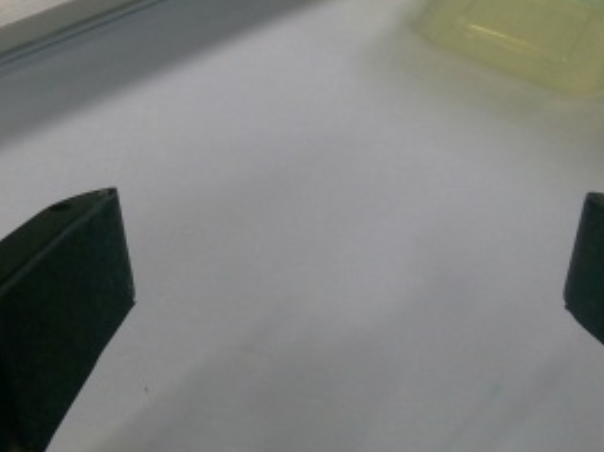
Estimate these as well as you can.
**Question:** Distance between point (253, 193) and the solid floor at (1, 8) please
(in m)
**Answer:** 0.127 metres.

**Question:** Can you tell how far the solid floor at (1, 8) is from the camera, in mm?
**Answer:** 193 millimetres.

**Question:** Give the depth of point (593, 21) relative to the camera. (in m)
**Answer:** 0.181 metres.

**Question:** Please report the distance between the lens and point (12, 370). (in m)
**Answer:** 0.065 metres.

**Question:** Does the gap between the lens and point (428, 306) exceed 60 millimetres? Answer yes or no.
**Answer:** Yes.

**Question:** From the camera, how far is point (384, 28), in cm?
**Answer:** 21.9 centimetres.

